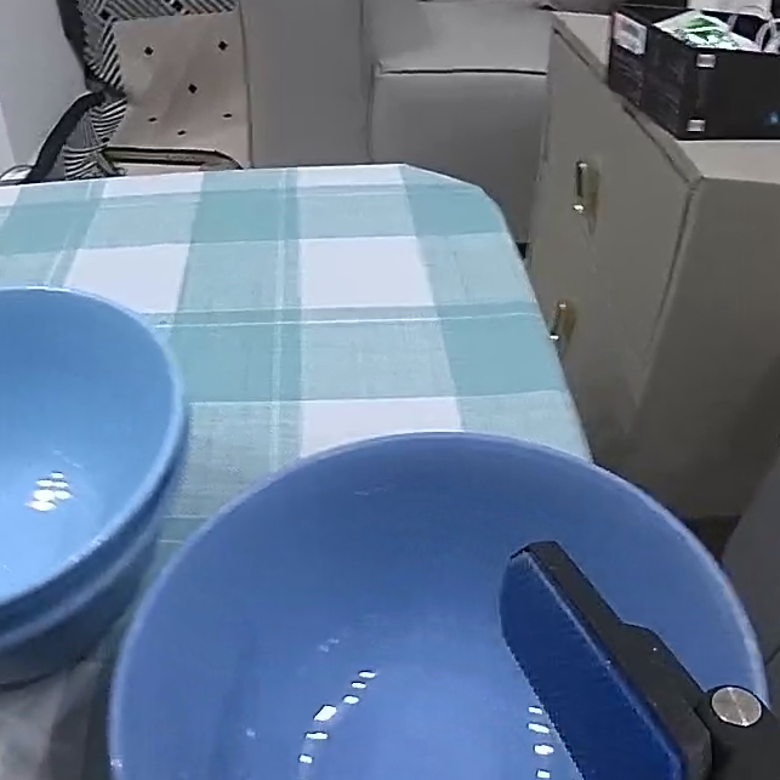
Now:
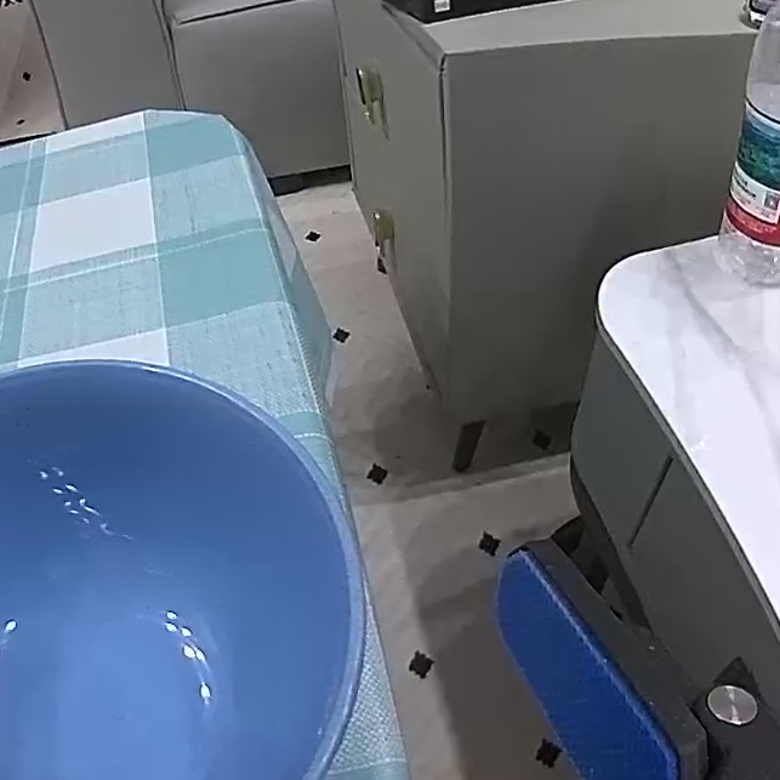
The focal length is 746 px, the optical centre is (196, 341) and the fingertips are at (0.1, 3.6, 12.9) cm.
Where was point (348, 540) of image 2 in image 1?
[755, 663]
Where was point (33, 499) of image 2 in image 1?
[413, 560]
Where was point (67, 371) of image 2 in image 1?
[480, 444]
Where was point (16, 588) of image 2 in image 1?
[371, 647]
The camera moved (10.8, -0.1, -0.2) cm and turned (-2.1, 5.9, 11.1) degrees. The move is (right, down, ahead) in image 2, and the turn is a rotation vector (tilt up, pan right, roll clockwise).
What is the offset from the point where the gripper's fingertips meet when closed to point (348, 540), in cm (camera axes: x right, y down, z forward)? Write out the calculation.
Match in image 1: (755, 663)
Lens distortion: too large to triangulate
Estimated depth ≈ 16.1 cm
Right of the camera ≈ 3.4 cm
Down from the camera ≈ 4.5 cm
Offset = (right, down, depth) − fingertips = (3.4, 4.5, 16.1) − (0.1, 3.6, 12.9) = (3.3, 0.9, 3.2) cm
Would the fingertips close on that exact spot? no
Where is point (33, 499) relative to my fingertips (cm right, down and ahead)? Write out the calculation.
Match in image 1: (413, 560)
Lens distortion: large, but it mostly cancels out here
Corrected for the turn = (413, 560) rotated by (2.1, -5.9, -11.1) degrees = (365, 489)
Shift in x = 365 − 33 = 332 px
Pixels from centre = 365 − 196 = 169 px
Depth = (focal length × move right − pixels from centre × move ahead) / shift = (746 × 10.8 − 169 × (-0.2)) / 332 = (8056.8 − (-33.8)) / 332 = 8090.6 / 332 = 24.4 cm
Right of the camera ≈ -5.5 cm
Down from the camera ≈ 5.3 cm
Offset = (right, down, depth) − fingertips = (-5.5, 5.3, 24.4) − (0.1, 3.6, 12.9) = (-5.6, 1.7, 11.5) cm
Would the fingertips close on that exact spot? no
